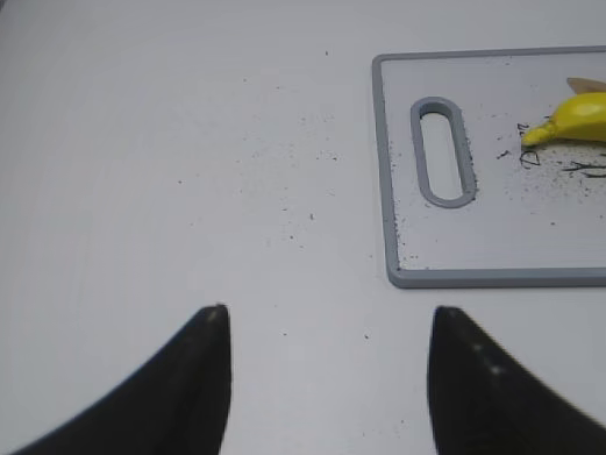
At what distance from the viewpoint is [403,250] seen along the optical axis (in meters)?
0.38

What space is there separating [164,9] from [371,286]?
36.5 cm

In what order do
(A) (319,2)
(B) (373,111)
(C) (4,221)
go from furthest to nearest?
1. (A) (319,2)
2. (B) (373,111)
3. (C) (4,221)

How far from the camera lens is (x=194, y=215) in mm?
418

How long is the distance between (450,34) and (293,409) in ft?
1.19

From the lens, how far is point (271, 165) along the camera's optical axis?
0.44 meters

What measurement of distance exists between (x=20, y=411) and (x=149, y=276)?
106mm

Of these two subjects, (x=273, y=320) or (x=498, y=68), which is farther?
(x=498, y=68)

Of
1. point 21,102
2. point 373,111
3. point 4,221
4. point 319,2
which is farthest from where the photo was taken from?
point 319,2

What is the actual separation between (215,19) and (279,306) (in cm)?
31.7

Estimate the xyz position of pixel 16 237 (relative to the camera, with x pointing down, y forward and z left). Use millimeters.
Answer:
(7, 417, 204)

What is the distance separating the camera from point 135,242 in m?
0.41

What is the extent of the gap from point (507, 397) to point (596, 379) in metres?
0.29

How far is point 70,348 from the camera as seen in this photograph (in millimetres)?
367

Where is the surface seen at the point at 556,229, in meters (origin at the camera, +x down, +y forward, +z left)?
(0.001, 0.383, -0.171)

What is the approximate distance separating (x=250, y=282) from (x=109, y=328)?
0.09 metres

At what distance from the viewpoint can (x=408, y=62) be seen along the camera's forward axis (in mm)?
489

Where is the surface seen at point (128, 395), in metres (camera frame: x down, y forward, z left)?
(0.024, 0.085, 0.025)

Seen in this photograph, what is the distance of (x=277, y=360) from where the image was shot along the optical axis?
13.87 inches

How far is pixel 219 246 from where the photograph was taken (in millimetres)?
402

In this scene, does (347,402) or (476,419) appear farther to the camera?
(347,402)

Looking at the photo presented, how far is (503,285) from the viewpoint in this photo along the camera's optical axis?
0.37 metres
